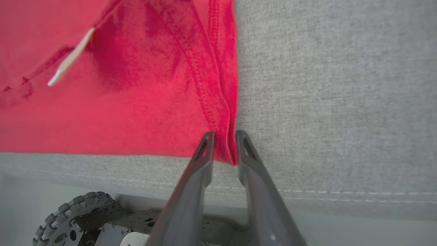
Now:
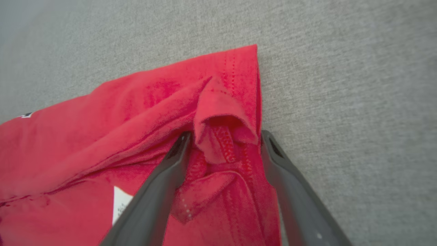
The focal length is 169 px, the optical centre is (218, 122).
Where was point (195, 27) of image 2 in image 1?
out of view
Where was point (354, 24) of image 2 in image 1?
out of view
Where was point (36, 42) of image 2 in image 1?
out of view
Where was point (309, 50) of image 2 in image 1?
out of view
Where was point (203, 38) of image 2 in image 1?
out of view
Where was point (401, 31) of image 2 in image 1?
out of view
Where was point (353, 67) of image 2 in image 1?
out of view
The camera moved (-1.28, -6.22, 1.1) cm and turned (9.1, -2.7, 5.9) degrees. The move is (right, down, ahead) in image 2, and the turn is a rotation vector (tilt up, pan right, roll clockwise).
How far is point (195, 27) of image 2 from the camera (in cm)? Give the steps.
In image 1: out of view, so can't triangulate
Estimated depth ≈ 12.6 cm
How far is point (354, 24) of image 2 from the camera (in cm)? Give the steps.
In image 1: out of view, so can't triangulate
Estimated depth ≈ 8.8 cm
